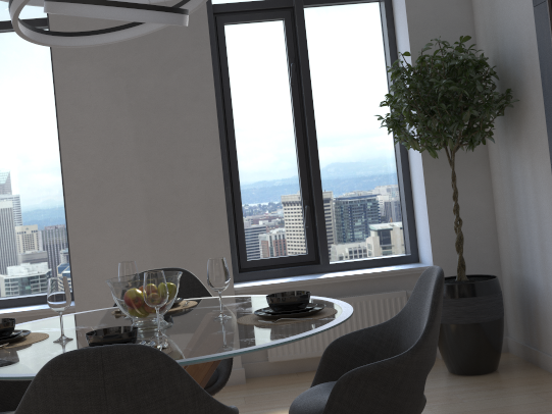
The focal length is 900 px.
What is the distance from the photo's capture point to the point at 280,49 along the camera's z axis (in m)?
6.26

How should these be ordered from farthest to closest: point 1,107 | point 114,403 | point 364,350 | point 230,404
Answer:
point 1,107 > point 230,404 > point 364,350 > point 114,403

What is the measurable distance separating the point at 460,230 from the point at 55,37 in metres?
2.93

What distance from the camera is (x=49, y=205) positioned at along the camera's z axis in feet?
20.1

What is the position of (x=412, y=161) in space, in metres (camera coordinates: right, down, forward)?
(0.93, -0.31, 6.14)

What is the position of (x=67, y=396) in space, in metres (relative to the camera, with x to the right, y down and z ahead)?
(-0.51, 0.46, 2.26)

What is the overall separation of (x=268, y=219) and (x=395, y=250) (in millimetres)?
914

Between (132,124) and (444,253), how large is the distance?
2179 mm

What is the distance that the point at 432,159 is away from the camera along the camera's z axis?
5.91 m

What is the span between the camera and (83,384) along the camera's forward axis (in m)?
2.25

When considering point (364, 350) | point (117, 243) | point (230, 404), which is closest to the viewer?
point (364, 350)

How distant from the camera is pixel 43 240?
6.13 m

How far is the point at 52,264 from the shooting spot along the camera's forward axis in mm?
6133

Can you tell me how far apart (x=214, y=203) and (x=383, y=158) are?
1.32m

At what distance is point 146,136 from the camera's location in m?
5.72

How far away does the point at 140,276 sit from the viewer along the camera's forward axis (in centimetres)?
342

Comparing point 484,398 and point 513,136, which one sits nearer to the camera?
point 484,398

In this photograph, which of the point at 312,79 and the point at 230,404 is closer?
the point at 230,404

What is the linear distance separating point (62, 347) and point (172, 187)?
2760mm

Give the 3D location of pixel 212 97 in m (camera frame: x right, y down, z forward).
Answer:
(-0.41, -0.70, 5.76)

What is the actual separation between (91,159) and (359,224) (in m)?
1.91

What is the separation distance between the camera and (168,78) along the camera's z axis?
5729mm
